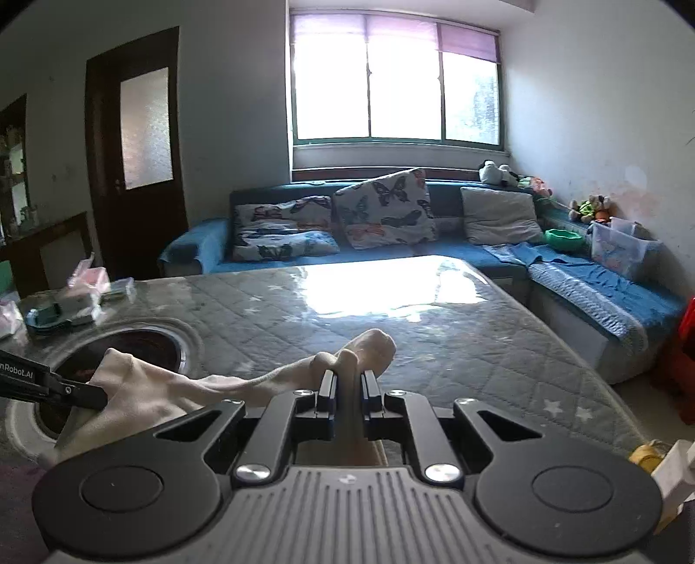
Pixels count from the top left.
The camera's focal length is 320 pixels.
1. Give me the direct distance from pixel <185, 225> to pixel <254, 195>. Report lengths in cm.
~63 cm
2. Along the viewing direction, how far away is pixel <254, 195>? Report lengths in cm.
~200 cm
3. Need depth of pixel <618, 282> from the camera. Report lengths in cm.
~127 cm
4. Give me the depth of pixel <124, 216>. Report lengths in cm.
~216 cm
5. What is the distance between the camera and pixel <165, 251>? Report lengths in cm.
~137 cm
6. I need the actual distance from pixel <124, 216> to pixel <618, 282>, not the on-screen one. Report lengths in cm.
~350 cm
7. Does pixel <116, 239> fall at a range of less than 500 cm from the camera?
yes
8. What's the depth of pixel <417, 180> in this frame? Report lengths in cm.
~197 cm
